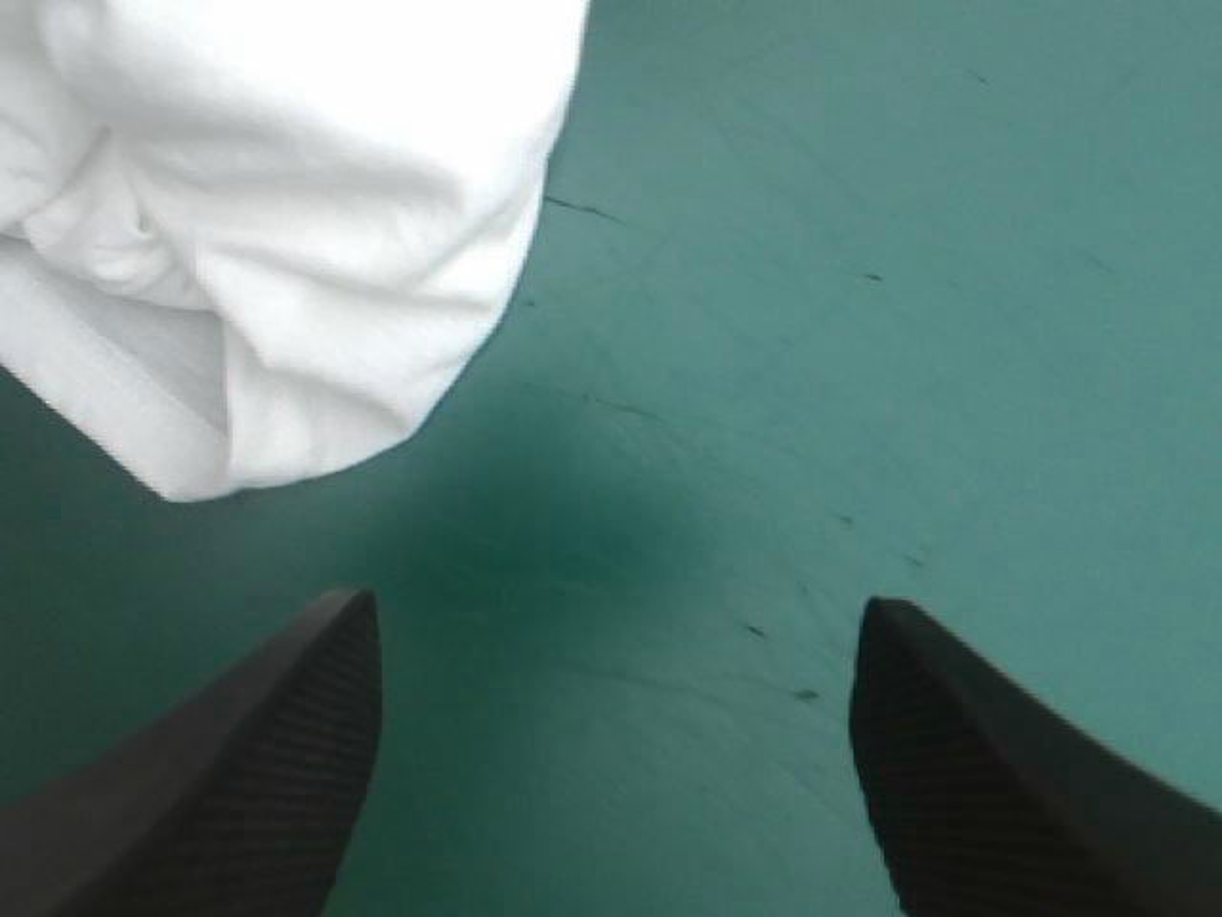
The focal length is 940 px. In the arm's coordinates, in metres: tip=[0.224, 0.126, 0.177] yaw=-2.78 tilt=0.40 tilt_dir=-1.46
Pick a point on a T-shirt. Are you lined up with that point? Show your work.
T-shirt: at (287, 211)
Spot straight below the gripper: (568, 559)
Offset right in the picture ≈ -0.057 m
Offset up in the picture ≈ 0.070 m
Picture right, in the arm's axes = (cos(yaw), sin(yaw)) = (cos(-2.78), sin(-2.78)) = (-0.935, -0.354)
Picture up, in the arm's axes = (-sin(yaw), cos(yaw)) = (0.354, -0.935)
Move = offset right · picture right + offset up · picture up = -0.057 · (-0.935, -0.354) + 0.070 · (0.354, -0.935) = (0.078, -0.045) m
Goal = tip + move = (0.224, 0.126) + (0.078, -0.045) = (0.302, 0.081) m
Distance to move = √(0.078² + (-0.045)²) = 0.090 m
Lined up (within 0.02 m)? 0.090 ≥ 0.02, so no
